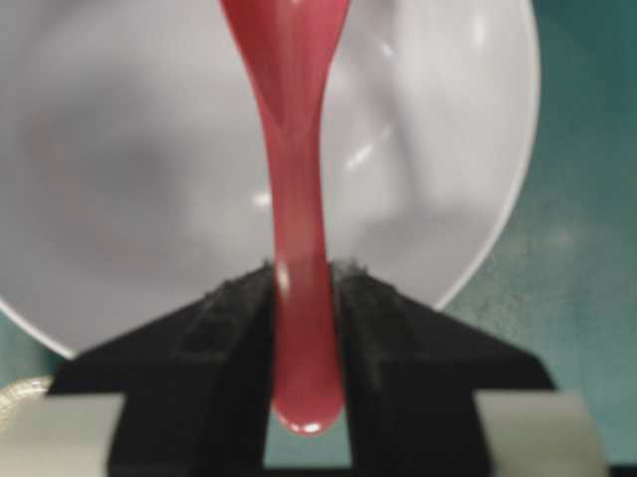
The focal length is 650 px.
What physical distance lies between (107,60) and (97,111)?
18mm

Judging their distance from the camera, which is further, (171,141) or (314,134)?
(171,141)

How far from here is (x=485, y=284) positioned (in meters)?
0.26

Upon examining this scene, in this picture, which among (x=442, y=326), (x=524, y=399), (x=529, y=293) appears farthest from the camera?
(x=529, y=293)

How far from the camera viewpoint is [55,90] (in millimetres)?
210

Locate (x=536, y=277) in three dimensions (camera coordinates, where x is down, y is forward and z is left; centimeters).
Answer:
(1.1, 25.5, -8.8)

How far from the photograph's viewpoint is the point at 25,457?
7.0cm

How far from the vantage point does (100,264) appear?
8.84 inches

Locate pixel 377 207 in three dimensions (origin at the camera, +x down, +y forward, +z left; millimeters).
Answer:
(-14, 217, -21)

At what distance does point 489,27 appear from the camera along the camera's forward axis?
175mm

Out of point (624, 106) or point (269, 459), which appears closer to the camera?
point (624, 106)

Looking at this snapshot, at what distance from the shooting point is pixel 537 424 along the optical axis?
74mm

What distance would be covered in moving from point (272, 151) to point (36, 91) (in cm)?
9.4

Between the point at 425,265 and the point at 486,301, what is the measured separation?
0.08 m

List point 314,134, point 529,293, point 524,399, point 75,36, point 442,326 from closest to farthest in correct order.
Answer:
point 524,399, point 442,326, point 314,134, point 75,36, point 529,293

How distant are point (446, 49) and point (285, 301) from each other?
9.3 cm

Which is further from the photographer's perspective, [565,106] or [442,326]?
[565,106]

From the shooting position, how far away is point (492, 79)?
0.18m

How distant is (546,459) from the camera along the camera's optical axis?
2.75 inches

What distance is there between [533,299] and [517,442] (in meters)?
0.20

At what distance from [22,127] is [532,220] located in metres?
0.18

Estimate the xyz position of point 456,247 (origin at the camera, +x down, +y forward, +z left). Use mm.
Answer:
(0, 186, -41)

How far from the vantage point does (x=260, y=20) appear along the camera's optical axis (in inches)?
6.24
